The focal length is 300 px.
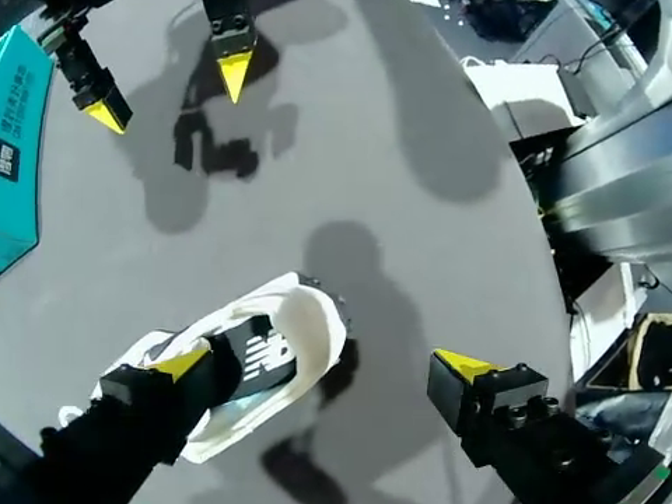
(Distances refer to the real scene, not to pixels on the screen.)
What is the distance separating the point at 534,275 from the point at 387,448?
25.3 cm

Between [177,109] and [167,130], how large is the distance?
28mm

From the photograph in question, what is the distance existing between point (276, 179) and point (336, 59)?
0.17m

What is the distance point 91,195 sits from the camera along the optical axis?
25.8 centimetres

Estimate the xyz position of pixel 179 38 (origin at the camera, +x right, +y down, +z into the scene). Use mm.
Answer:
(-215, -293, 286)

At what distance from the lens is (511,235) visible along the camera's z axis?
0.955 feet

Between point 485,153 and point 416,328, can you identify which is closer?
point 416,328

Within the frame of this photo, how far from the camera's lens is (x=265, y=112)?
0.28m

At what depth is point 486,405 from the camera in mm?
64

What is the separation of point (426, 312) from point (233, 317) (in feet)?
0.59

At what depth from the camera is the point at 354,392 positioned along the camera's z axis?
262 millimetres

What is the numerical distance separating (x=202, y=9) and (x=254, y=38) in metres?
0.33

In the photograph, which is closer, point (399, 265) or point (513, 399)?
point (513, 399)

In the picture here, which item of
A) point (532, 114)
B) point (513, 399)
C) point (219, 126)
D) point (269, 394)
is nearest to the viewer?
point (513, 399)

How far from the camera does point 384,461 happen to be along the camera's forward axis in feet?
0.83

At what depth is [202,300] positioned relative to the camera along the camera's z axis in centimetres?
26.0

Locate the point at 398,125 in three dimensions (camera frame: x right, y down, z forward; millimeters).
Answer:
(67, -136, 294)

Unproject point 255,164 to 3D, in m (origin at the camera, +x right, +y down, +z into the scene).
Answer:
(-0.080, -0.086, 0.278)

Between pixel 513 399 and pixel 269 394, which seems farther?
pixel 269 394

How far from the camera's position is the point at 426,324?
0.27 meters

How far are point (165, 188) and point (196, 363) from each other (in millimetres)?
250

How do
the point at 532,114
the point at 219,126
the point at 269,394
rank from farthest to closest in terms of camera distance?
the point at 532,114, the point at 219,126, the point at 269,394

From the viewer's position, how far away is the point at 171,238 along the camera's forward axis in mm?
263
